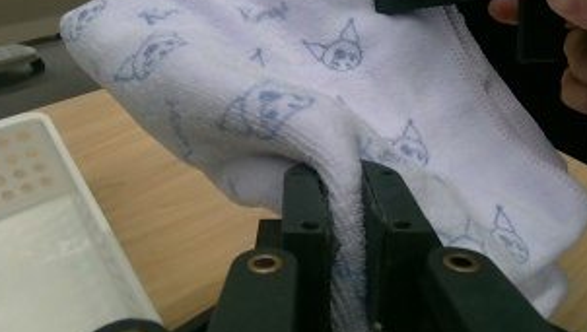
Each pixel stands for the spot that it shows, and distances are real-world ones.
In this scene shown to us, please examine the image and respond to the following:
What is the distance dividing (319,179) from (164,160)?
1.121 feet

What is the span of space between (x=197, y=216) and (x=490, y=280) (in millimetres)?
321

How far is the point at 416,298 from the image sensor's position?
8.1 centimetres

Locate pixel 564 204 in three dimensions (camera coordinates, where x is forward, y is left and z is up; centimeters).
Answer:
(17.1, -11.1, -1.6)

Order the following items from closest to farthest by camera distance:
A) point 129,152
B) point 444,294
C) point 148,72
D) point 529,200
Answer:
point 444,294 < point 148,72 < point 529,200 < point 129,152

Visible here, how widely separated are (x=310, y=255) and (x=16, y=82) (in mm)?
1959

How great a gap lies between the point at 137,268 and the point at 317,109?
25.8cm

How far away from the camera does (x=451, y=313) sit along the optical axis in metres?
0.063

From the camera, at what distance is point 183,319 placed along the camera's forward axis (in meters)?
0.291

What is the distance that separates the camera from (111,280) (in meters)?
0.311

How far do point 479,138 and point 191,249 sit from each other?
238mm

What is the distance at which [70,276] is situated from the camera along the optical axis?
31.6cm

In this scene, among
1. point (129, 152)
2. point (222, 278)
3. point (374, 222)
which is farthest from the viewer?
point (129, 152)

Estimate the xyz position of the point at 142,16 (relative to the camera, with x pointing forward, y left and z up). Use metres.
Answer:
(0.172, 0.061, 0.061)

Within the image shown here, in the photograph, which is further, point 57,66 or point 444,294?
point 57,66

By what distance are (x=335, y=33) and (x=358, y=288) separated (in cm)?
15.1

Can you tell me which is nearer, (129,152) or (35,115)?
(35,115)

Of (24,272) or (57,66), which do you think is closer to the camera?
(24,272)

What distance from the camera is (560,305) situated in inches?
11.70

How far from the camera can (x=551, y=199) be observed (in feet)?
0.565

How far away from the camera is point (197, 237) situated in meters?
0.348

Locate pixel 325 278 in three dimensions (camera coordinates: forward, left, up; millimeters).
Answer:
(81, -6, -22)

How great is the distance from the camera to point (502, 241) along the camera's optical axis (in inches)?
5.75
